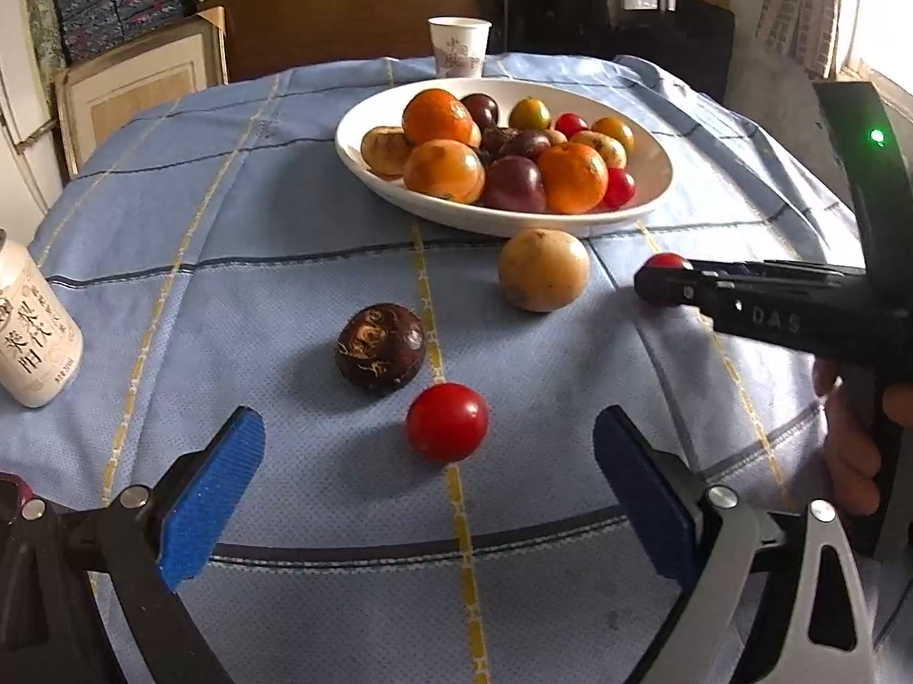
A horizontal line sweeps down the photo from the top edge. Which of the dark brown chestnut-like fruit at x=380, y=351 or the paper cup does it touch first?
the paper cup

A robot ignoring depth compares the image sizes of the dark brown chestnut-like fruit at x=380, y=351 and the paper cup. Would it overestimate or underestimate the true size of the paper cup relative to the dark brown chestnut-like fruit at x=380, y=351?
underestimate

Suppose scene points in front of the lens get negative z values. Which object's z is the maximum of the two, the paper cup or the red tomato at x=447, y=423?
the red tomato

